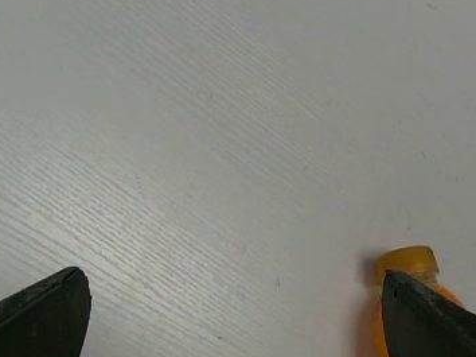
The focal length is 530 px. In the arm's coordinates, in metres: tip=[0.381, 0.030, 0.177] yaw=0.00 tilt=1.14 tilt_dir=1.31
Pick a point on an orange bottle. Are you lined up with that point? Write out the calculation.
Orange bottle: at (416, 260)
Going straight down, the gripper lands at: (102, 300)
Offset right in the picture ≈ 0.191 m
Offset up in the picture ≈ 0.028 m
Picture right, in the arm's axes = (cos(yaw), sin(yaw)) = (cos(0.00), sin(0.00)) = (1.000, 0.000)
Picture up, in the arm's axes = (-sin(yaw), cos(yaw)) = (0.000, 1.000)
Move = offset right × picture right + offset up × picture up = 0.191 × (1.000, 0.000) + 0.028 × (0.000, 1.000) = (0.191, 0.028) m
New position = tip + move = (0.381, 0.030) + (0.191, 0.028) = (0.572, 0.058) m
Length of the move = √(0.191² + 0.028²) = 0.193 m
Lined up (within 0.02 m)? 0.193 ≥ 0.02, so no
